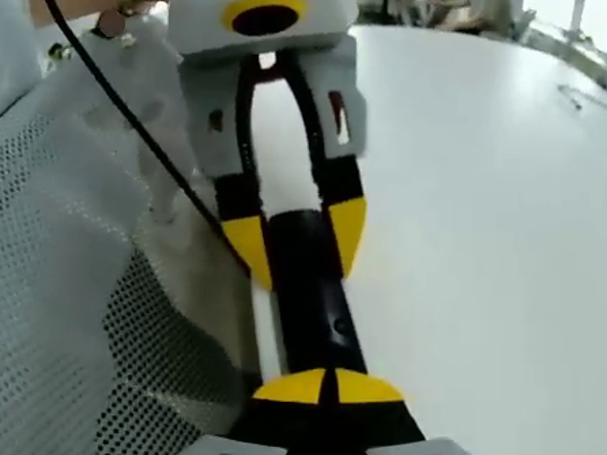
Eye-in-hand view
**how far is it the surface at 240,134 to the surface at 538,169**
~28.9 cm

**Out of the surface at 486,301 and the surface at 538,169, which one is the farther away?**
the surface at 538,169

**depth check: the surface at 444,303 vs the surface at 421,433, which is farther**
the surface at 444,303

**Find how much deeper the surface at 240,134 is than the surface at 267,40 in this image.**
~3.6 cm

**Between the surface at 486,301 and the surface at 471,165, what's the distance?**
~13.8 cm

